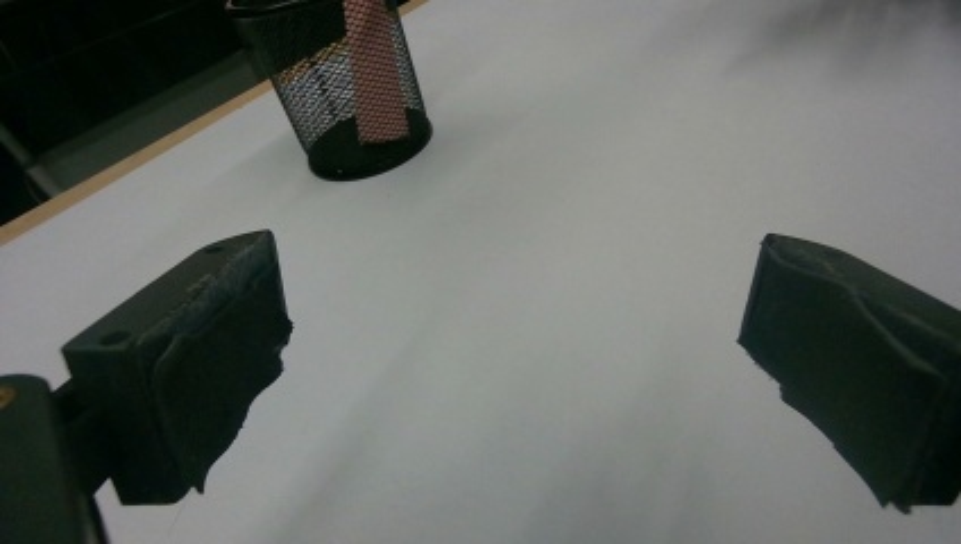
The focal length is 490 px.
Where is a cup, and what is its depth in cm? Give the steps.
Pixel: (336, 87)
Edges: (277, 94), (410, 56)
Size in pixels = sqrt((410 - 277)^2 + (94 - 56)^2) = 138 px
True size: about 7.8 cm
Depth = focal length * true size / size in pixels = 490 * 7.8 / 138 = 27.7 cm
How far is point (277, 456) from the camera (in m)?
0.164
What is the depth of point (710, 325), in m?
0.168
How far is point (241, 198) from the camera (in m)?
0.308
